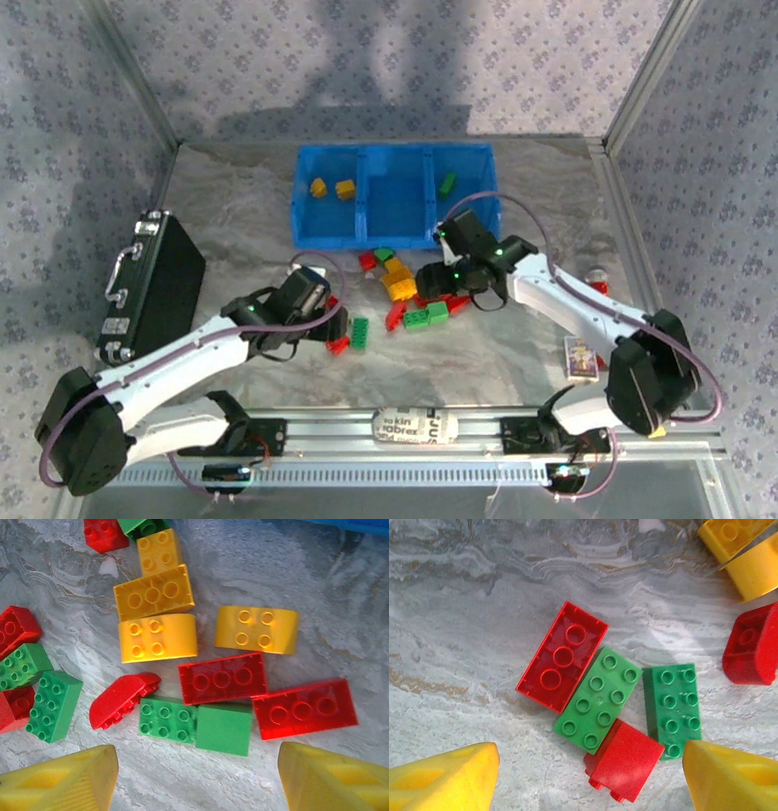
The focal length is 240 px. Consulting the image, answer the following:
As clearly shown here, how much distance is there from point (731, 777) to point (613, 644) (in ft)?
0.41

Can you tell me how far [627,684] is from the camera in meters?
0.16

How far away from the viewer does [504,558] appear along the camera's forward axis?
16.8 centimetres

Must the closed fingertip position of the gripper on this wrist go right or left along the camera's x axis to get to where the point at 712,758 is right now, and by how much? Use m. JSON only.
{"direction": "right", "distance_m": 0.037}

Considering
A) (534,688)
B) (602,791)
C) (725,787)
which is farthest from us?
(602,791)

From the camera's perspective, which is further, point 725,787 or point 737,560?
point 737,560

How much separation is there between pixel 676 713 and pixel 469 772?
130 mm

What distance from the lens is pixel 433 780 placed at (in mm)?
69

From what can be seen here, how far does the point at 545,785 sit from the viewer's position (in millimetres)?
165

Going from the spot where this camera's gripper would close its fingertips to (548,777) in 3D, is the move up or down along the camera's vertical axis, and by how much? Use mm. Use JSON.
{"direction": "down", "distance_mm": 43}

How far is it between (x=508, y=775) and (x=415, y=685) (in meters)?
0.09

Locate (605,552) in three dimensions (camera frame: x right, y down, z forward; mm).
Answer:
(14, -85, 179)

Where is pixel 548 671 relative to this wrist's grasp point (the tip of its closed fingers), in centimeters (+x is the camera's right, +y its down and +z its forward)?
(-2.5, -3.1, 5.6)

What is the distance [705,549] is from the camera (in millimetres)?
191

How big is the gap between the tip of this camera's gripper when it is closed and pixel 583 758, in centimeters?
8.1

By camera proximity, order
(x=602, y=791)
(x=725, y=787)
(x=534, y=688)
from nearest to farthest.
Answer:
(x=725, y=787), (x=534, y=688), (x=602, y=791)

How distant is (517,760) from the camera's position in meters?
0.16

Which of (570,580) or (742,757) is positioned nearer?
(742,757)

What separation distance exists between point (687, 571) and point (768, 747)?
157 mm

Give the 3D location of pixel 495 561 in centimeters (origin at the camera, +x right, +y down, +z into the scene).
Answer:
(-6.4, -7.3, 16.7)

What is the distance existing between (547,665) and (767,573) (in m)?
0.16

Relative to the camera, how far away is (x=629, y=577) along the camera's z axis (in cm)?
18.0

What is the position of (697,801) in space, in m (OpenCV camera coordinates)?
(0.039, 0.047, 0.082)

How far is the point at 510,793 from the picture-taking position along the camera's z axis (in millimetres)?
161

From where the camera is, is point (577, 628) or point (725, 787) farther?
point (577, 628)

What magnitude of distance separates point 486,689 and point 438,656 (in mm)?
38

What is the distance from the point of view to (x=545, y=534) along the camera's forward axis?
0.17 m
